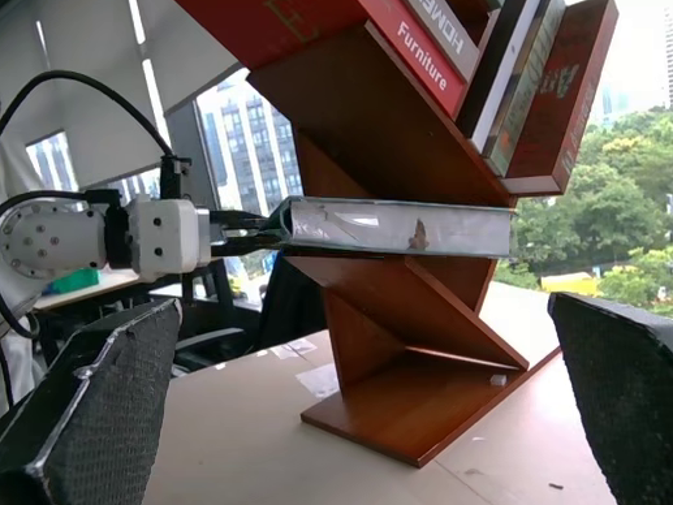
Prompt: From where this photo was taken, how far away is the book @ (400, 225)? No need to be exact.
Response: 36 cm

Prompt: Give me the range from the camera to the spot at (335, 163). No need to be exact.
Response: 49 cm

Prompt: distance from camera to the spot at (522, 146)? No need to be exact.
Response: 40 cm

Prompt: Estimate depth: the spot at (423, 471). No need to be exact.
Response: 38 cm

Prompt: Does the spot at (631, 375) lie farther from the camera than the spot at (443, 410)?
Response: no

